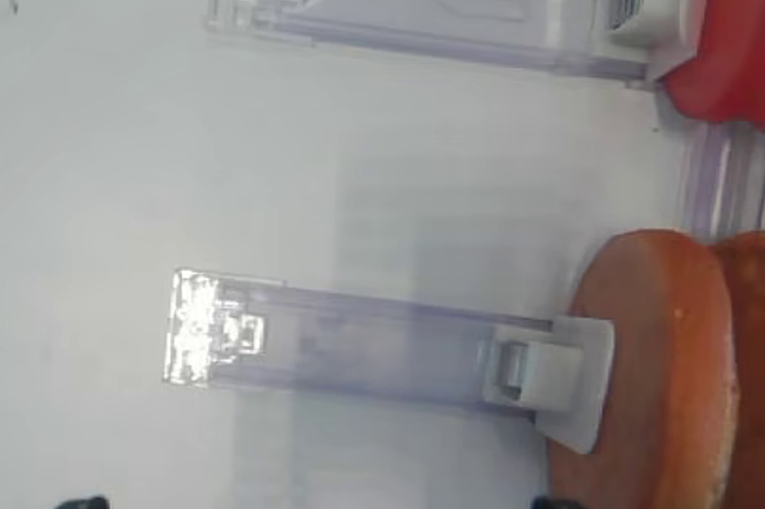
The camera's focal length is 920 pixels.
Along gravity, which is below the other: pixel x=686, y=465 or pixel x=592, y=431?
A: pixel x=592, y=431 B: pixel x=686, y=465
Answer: A
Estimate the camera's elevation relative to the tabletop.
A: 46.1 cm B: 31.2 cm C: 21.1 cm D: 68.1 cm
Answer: B
